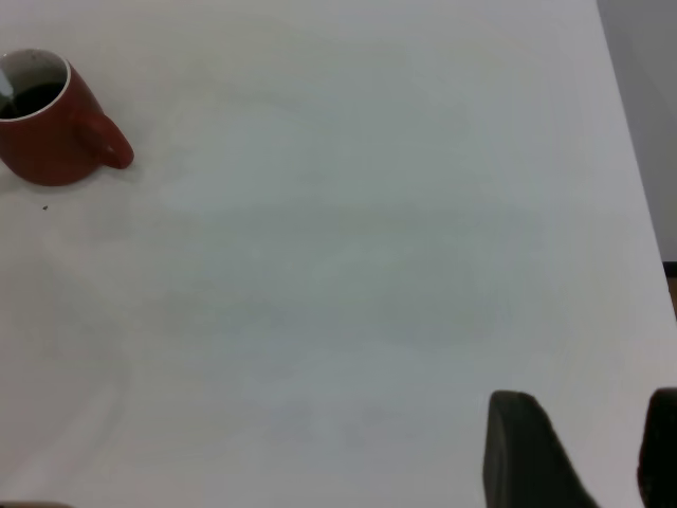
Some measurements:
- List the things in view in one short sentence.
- A red mug on a pale tabletop, two black gripper fingers, and the edge of something at the bottom left are in view.
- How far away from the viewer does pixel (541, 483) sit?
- Relative to the camera, pixel (541, 483) sits at a depth of 9.2 cm.
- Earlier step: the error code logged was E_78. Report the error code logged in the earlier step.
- E_78
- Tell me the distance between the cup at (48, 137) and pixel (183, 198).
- distance from the cup at (48, 137) to pixel (183, 198) is roughly 11.8 cm
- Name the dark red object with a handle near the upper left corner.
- A mug
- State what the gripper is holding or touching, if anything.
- The gripper does not appear to be holding or touching anything.
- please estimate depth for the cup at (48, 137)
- The depth of the cup at (48, 137) is 52.7 cm.
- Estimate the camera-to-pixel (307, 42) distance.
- From the viewpoint of this photo, pixel (307, 42) is 66.7 cm away.
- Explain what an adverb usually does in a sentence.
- An adverb usually modifies a verb, an adjective or another adverb.
